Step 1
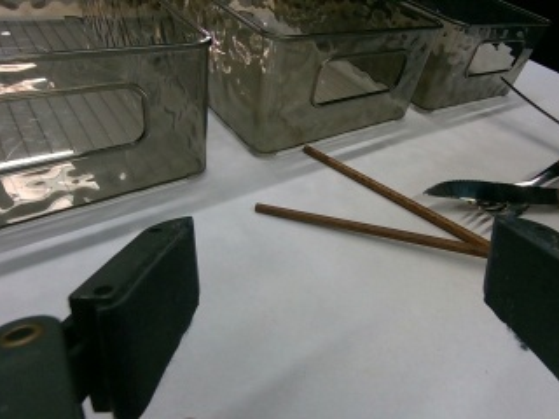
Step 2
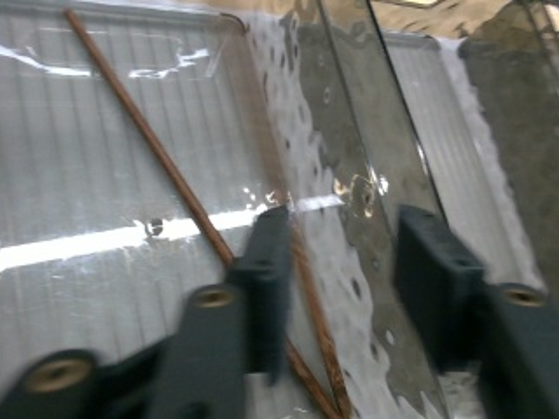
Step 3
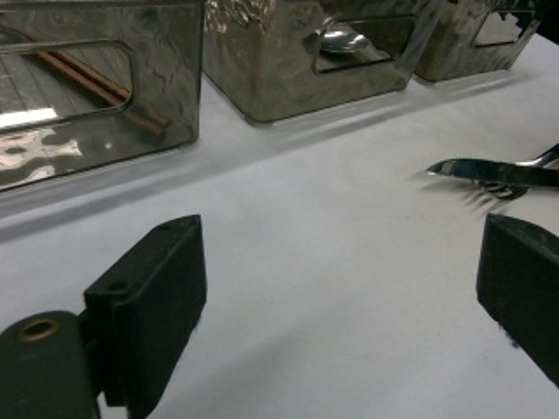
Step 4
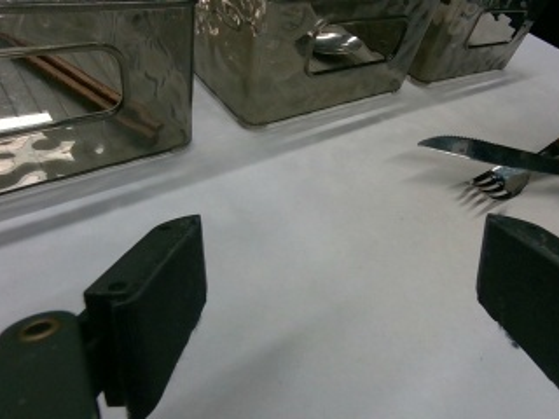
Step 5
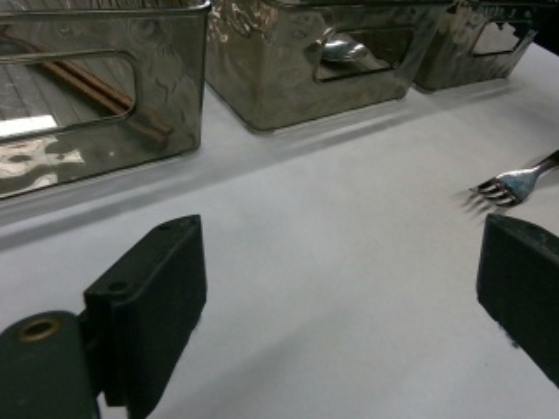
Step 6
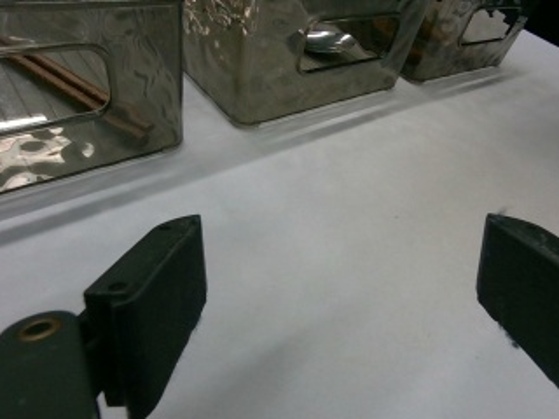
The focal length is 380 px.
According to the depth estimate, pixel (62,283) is 146 mm from the camera.
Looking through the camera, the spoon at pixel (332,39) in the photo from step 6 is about 319 mm away.
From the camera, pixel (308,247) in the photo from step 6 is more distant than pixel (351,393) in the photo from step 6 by 43 mm.
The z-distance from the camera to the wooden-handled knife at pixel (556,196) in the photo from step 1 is 240 mm.
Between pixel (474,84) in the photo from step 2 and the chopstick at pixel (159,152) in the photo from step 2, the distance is 265 mm.
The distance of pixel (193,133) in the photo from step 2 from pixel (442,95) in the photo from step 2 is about 214 mm.
